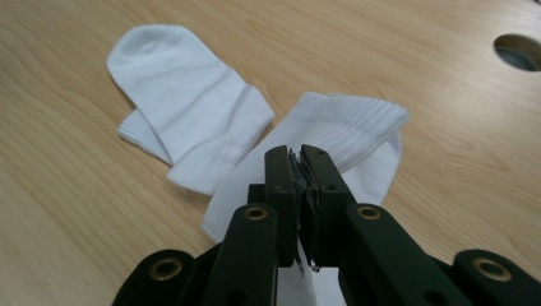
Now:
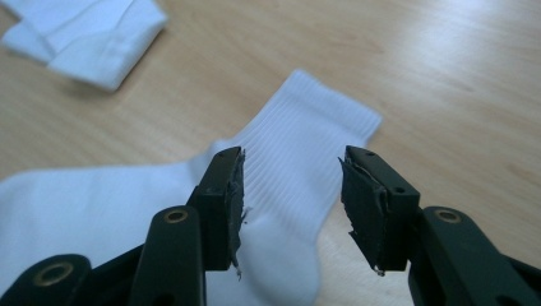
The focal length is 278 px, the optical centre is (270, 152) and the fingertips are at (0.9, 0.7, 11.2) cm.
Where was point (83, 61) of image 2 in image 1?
[199, 174]
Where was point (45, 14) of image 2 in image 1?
[157, 105]
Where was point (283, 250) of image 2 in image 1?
out of view
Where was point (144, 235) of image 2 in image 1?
out of view
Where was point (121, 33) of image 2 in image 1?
[233, 137]
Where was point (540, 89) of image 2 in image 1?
out of view
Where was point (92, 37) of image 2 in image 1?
[208, 144]
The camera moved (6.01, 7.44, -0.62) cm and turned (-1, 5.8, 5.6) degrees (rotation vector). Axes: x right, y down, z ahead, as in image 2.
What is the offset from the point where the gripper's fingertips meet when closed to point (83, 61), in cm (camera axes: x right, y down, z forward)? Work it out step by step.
Same point in image 1: (199, 174)
Lens distortion: small
With the camera's turn undone = (199, 174) rotated by (1, -5.8, -5.6) degrees = (171, 178)
Parallax in y = 178 − 61 = 117 px
Pixels from centre = 178 − 152 = 26 px
Depth = (focal length × move down − pixels from centre × move ahead) ÷ parallax = (278 × 7.44 − 26 × (-0.62)) ÷ 117 = (2068.32 − (-16.12)) ÷ 117 = 2084.44 ÷ 117 = 17.8 cm
Right of the camera = (x − centre x) × depth ÷ focal length = (83 − 270) × 17.8 ÷ 278 = -12.0 cm
Down from the camera = (y − centre y) × depth ÷ focal length = (61 − 152) × 17.8 ÷ 278 = -5.8 cm
Offset = (right, down, depth) − fingertips = (-12.0, -5.8, 17.8) − (0.9, 0.7, 11.2) = (-12.9, -6.5, 6.6) cm
Between the fingers? no
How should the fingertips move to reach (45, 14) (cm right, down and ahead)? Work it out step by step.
Same point in image 1: (157, 105)
Lens distortion: small
With the camera's turn undone = (157, 105) rotated by (1, -5.8, -5.6) degrees = (118, 111)
Parallax in y = 111 − 14 = 97 px
Pixels from centre = 111 − 152 = -41 px
Depth = (focal length × move down − pixels from centre × move ahead) ÷ parallax = (278 × 7.44 − (-41) × (-0.62)) ÷ 97 = (2068.32 − 25.42) ÷ 97 = 2042.9 ÷ 97 = 21.1 cm
Right of the camera = (x − centre x) × depth ÷ focal length = (45 − 270) × 21.1 ÷ 278 = -17.1 cm
Down from the camera = (y − centre y) × depth ÷ focal length = (14 − 152) × 21.1 ÷ 278 = -10.5 cm
Offset = (right, down, depth) − fingertips = (-17.1, -10.5, 21.1) − (0.9, 0.7, 11.2) = (-18.0, -11.2, 9.9) cm
Between the fingers? no
